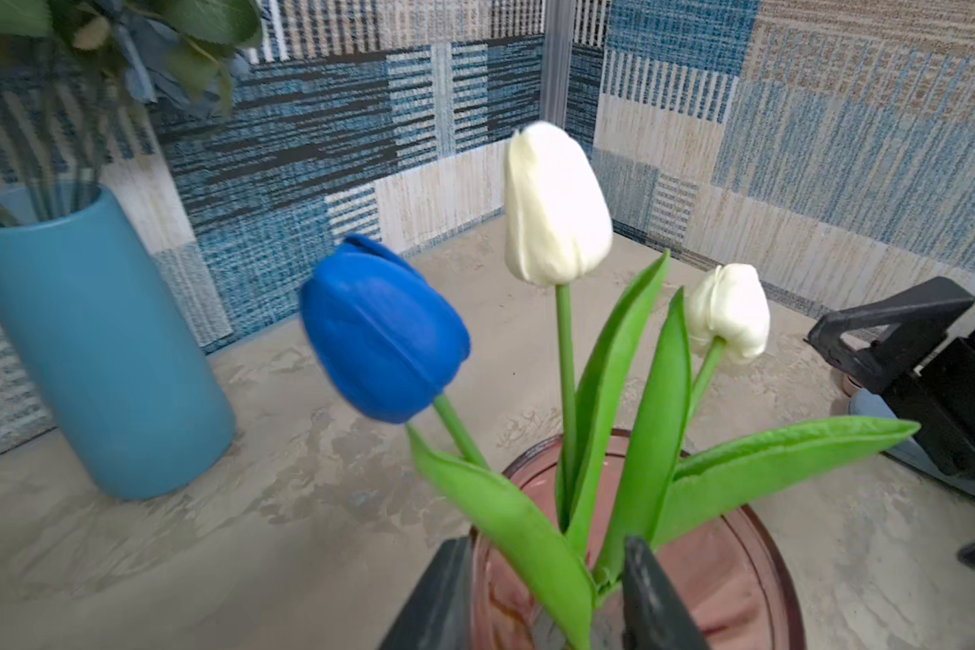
[request] With pixel rows counted downward from the top edge, which has the larger row number, the cream-white tulip near (x=560, y=223) or the blue tulip near (x=391, y=340)?
[reply] the blue tulip
[request] Sweeping the blue tulip near (x=391, y=340) closer to the cream-white tulip near (x=560, y=223): fingers go on which side of the blue tulip near (x=391, y=340), left or right, in the camera view?
[reply] left
[request] In standard image pixel coordinates, would the check x(the blue tulip near (x=391, y=340)) > x(the cream-white tulip near (x=560, y=223)) pass?
[reply] no
[request] Plotting raw top-origin pixel (x, y) centers on a standard y-up chart, which point sits nearer the chart's bottom, the blue tulip near (x=391, y=340) or the cream-white tulip near (x=560, y=223)?
[reply] the cream-white tulip
